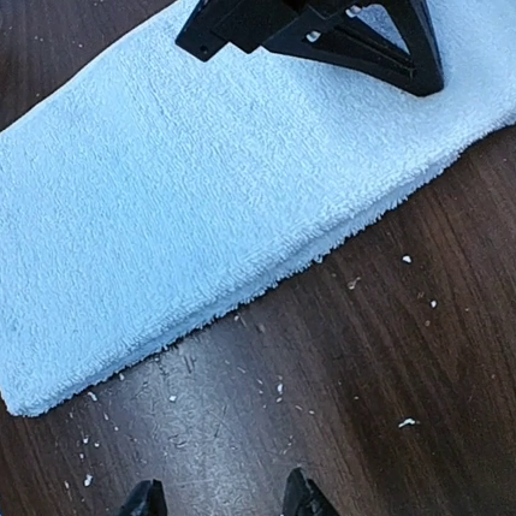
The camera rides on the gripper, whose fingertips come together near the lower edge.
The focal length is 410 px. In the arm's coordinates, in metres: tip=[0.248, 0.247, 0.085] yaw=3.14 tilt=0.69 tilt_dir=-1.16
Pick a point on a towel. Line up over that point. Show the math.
Towel: at (226, 176)
Spot straight below the gripper: (281, 444)
Gap right in the picture ~ -0.017 m
Gap up in the picture ~ 0.117 m
Picture right, in the arm's axes = (cos(yaw), sin(yaw)) = (cos(3.14), sin(3.14)) = (-1.000, 0.002)
Picture up, in the arm's axes = (-sin(yaw), cos(yaw)) = (-0.002, -1.000)
Move = gap right * picture right + gap up * picture up = -0.017 * (-1.000, 0.002) + 0.117 * (-0.002, -1.000) = (0.017, -0.117) m
New position = tip + move = (0.248, 0.247) + (0.017, -0.117) = (0.265, 0.130) m
Length of the move = sqrt(0.017**2 + (-0.117)**2) = 0.118 m
Already lined up (within 0.02 m)? 0.118 >= 0.02, so no
